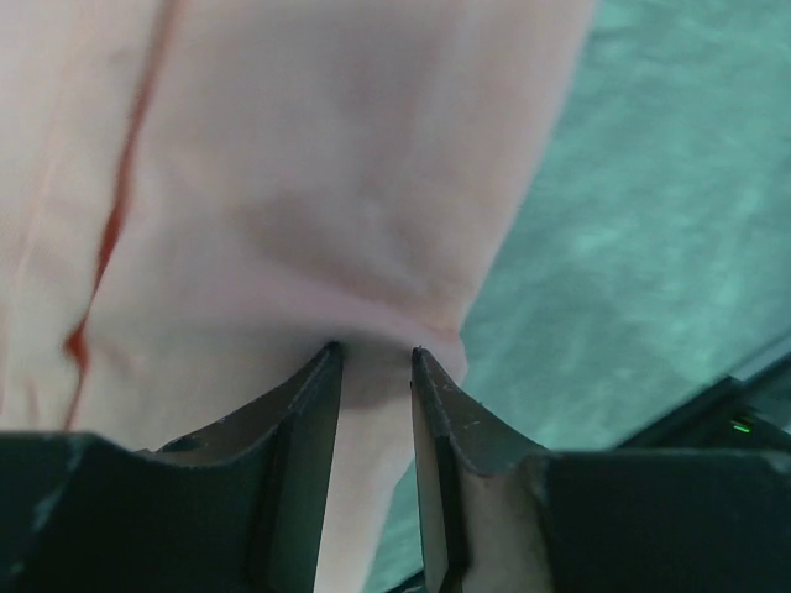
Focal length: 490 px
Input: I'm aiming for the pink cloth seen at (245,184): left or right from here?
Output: left
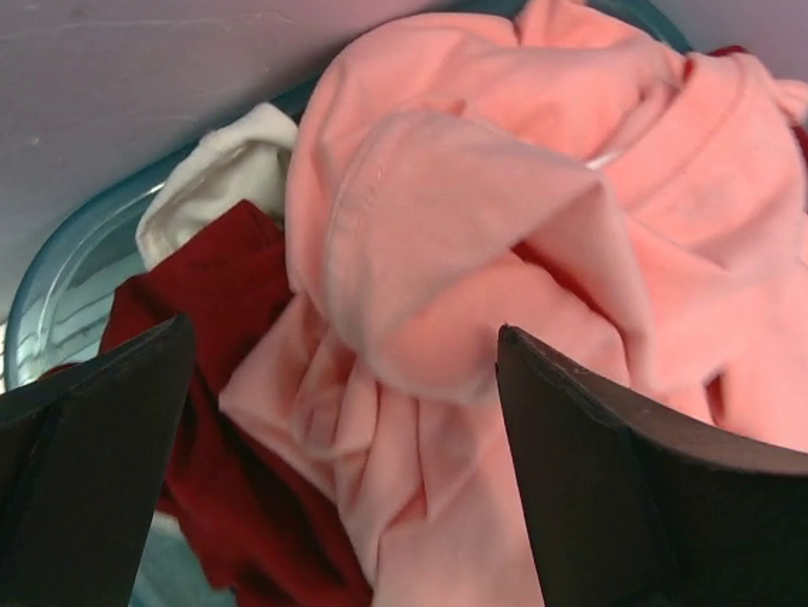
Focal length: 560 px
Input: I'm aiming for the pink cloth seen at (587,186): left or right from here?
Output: right
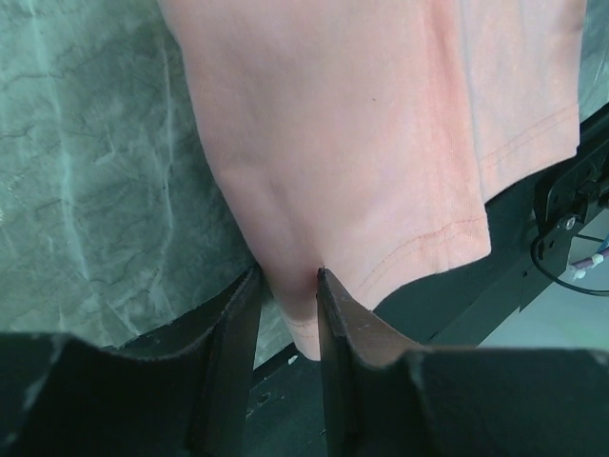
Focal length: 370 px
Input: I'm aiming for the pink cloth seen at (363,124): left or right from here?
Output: right
